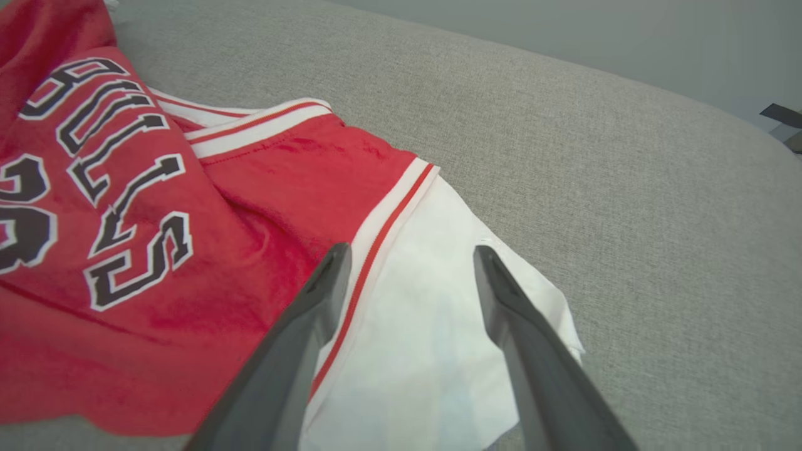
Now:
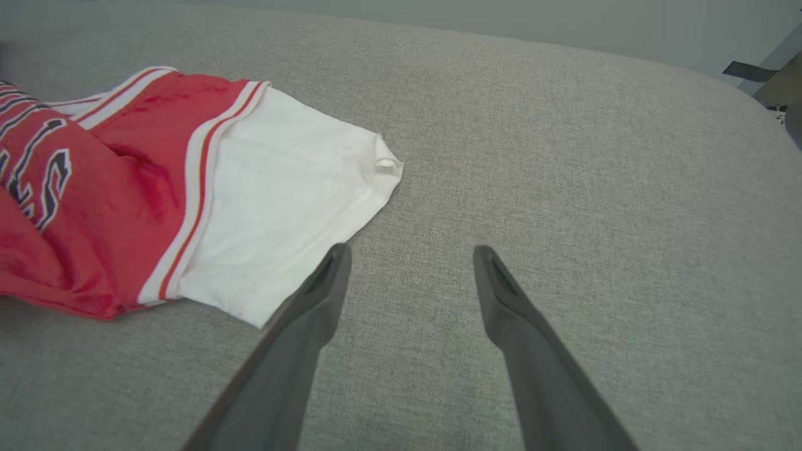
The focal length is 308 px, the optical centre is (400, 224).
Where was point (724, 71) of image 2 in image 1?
[762, 112]
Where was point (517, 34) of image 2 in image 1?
[553, 47]
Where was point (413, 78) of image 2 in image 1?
[445, 96]
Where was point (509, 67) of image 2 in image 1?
[547, 93]
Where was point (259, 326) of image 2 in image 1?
hidden
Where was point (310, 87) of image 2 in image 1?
[335, 95]
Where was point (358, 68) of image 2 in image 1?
[388, 78]
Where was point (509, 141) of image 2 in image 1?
[540, 181]
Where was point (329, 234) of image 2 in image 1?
hidden
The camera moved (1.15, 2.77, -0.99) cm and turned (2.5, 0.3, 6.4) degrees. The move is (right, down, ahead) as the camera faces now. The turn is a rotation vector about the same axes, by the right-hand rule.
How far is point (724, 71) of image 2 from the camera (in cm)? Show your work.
Match in image 1: (762, 112)
Lens distortion: too large to triangulate
Depth by eye ≈ 41.2 cm
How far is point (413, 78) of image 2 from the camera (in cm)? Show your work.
Match in image 1: (445, 96)
Lens distortion: small
Corrected for the turn = (445, 96) rotated by (-2.5, -0.3, -6.4) degrees = (429, 108)
Shift in y = 108 − 78 = 30 px
Pixels from centre = 108 − 224 = -116 px
Depth = (focal length × move down − pixels from centre × move ahead) ÷ shift = (308 × 2.77 − (-116) × (-0.99)) ÷ 30 = (853.16 − 114.84) ÷ 30 = 738.32 ÷ 30 = 24.6 cm
